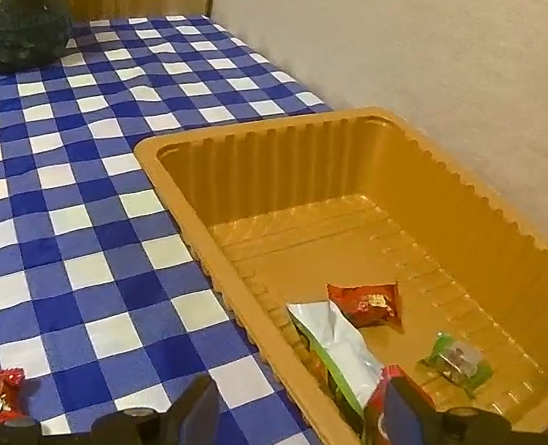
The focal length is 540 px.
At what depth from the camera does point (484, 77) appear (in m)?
0.400

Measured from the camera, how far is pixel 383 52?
0.491 m

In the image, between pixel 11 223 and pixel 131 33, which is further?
pixel 131 33

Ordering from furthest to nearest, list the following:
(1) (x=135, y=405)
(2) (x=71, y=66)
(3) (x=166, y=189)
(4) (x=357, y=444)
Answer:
(2) (x=71, y=66) > (3) (x=166, y=189) > (1) (x=135, y=405) > (4) (x=357, y=444)

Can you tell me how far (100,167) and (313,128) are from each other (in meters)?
0.173

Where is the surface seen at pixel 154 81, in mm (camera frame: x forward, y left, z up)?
(555, 127, 150)

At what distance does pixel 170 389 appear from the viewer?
27.6 cm

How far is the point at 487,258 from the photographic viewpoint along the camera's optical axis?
355 millimetres

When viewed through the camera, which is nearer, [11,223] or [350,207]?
[11,223]

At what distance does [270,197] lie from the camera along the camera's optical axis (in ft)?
1.315

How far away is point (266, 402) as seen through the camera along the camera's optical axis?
0.279 m

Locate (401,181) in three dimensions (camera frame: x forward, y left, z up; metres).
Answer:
(0.414, -0.098, 0.032)

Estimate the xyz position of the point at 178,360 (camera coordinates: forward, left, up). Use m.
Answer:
(0.292, 0.053, -0.076)

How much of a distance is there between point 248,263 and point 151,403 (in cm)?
12.4

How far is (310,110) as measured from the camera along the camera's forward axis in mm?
551

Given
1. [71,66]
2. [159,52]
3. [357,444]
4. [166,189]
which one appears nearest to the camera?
[357,444]

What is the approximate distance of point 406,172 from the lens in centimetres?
41.0

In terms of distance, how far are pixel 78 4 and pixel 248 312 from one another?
567 mm

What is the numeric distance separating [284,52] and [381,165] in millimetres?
262

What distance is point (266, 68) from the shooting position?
0.616 m

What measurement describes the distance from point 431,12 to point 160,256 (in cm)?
30.0

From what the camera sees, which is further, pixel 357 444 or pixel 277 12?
pixel 277 12

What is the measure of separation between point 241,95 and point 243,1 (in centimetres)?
19.8
